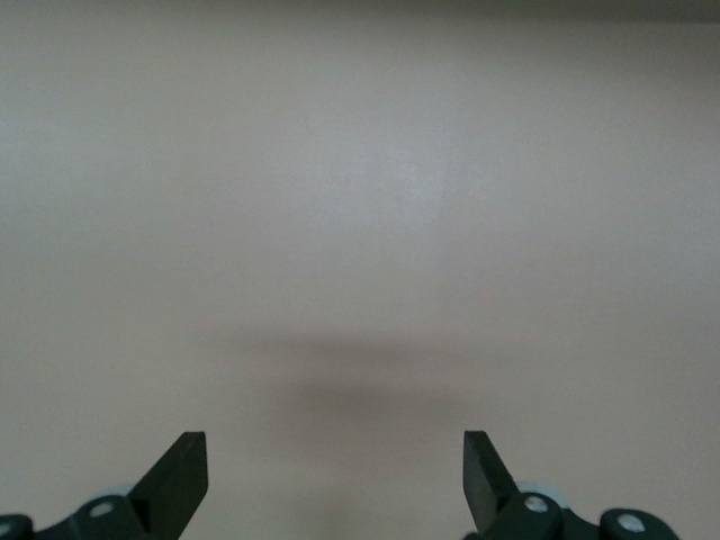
### I want to know how far the surface at (399, 108) is from the camera. Measure in mm. Tell me briefly.
Depth: 582 millimetres.

### What depth does the camera see the surface at (349, 309) at? Measure in mm. Answer in a sentence.
Its depth is about 606 millimetres.

### Find the distance between the surface at (97, 414) and the camera. Measure in mm. Answer in a sentence.
I'd say 639 millimetres.

### How far do you reckon the surface at (349, 309) is from the surface at (97, 414)? Measure in mm. Tell me briefly.
Somewhere around 407 millimetres.

### How far back from the lens is the surface at (349, 353)? Measure in mm. Tell me briefly.
Around 611 millimetres.

### Calculate the distance from the surface at (349, 353) to the surface at (494, 413). Measure in mm. Tell me briefly.
Looks like 218 millimetres.

